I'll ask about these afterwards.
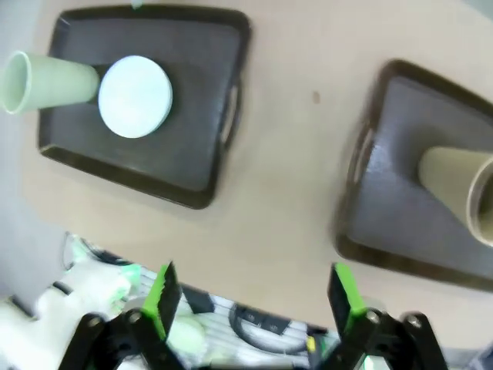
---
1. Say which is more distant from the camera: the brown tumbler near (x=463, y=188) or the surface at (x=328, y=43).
the surface at (x=328, y=43)
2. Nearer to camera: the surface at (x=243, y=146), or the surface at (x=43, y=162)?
the surface at (x=243, y=146)
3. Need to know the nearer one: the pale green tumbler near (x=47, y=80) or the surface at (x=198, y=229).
the pale green tumbler near (x=47, y=80)
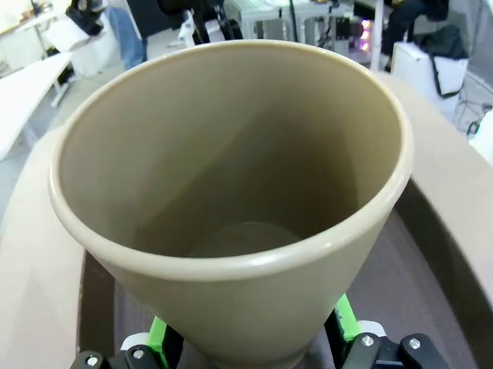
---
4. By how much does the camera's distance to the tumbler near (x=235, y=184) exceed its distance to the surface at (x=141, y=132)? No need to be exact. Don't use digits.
three centimetres
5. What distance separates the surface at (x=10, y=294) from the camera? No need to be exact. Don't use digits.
twenty-two centimetres
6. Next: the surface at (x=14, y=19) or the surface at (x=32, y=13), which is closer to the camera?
the surface at (x=32, y=13)
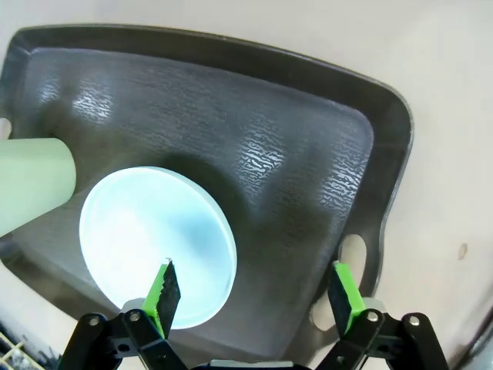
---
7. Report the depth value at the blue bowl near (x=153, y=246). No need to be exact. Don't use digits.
seventeen centimetres
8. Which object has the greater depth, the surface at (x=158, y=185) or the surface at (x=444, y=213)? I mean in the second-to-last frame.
the surface at (x=444, y=213)
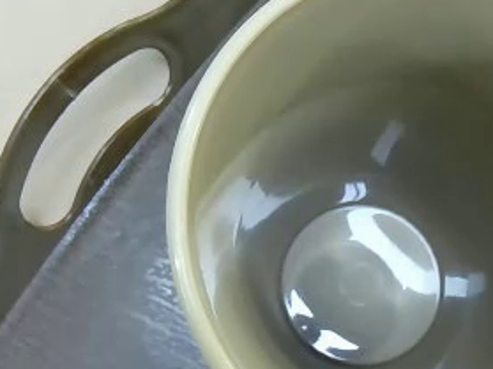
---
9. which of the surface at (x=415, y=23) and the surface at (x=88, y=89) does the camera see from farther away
the surface at (x=88, y=89)
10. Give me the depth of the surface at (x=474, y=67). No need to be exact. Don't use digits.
twelve centimetres
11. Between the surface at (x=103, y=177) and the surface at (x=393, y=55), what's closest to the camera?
the surface at (x=393, y=55)
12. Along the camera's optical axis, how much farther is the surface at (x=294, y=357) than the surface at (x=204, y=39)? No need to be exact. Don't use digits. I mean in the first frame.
thirty centimetres
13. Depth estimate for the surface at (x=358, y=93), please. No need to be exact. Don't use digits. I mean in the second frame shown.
nine centimetres
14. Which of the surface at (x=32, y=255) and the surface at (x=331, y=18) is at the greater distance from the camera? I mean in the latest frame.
the surface at (x=32, y=255)
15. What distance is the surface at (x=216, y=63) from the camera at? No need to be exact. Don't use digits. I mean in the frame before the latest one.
eighteen centimetres
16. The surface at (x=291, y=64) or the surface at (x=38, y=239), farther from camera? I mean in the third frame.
the surface at (x=38, y=239)
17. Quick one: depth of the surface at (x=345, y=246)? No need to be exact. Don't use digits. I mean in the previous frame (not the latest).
twenty centimetres
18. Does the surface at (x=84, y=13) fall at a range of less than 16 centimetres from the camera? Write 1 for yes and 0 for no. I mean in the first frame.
0
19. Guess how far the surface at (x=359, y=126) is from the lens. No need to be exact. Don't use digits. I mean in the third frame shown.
eighteen centimetres
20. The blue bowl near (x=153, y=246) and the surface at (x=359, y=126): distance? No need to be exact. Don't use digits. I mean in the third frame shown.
sixteen centimetres
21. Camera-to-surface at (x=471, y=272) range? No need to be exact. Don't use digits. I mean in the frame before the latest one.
nineteen centimetres
